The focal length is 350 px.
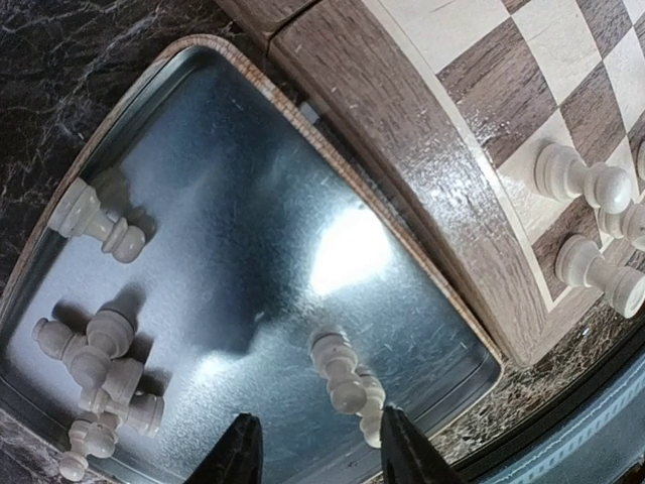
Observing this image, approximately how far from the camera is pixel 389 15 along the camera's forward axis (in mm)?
63

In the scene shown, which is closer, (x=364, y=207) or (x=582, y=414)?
(x=364, y=207)

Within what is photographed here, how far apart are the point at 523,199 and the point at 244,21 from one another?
0.284ft

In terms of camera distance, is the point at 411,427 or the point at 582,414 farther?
the point at 582,414

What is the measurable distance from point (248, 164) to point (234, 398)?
0.088 metres

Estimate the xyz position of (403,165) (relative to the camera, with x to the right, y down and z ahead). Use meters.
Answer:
(0.021, -0.018, 0.076)

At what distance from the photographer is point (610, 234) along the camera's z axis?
9.2 centimetres

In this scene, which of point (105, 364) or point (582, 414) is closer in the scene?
point (105, 364)

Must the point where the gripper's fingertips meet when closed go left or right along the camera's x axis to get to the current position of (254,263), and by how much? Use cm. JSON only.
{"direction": "left", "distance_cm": 2.0}

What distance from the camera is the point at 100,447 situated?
0.090 meters

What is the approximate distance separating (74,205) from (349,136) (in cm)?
7.1

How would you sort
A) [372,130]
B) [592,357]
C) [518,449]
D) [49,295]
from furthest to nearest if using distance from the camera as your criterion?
[518,449] → [592,357] → [49,295] → [372,130]

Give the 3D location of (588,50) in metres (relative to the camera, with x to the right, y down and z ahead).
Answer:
(0.085, -0.059, 0.072)

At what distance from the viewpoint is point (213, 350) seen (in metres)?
0.113

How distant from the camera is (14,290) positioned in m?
0.094

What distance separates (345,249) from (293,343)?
0.038 meters

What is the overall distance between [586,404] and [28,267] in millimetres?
342

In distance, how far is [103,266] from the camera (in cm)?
9.7

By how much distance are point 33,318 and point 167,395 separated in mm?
61

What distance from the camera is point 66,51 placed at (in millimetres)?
74

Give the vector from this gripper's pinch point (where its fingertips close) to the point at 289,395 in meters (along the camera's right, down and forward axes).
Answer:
(-0.012, 0.005, 0.033)

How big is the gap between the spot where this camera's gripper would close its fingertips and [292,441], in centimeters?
5.6

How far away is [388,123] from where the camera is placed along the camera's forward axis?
72 mm

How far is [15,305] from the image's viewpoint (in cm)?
9.6

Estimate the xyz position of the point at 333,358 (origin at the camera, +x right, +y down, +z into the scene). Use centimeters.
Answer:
(0.6, 3.8, 11.0)

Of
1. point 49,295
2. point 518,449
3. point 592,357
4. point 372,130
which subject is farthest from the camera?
point 518,449

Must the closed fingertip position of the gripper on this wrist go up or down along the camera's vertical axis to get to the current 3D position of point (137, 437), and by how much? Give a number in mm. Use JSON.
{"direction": "down", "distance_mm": 32}
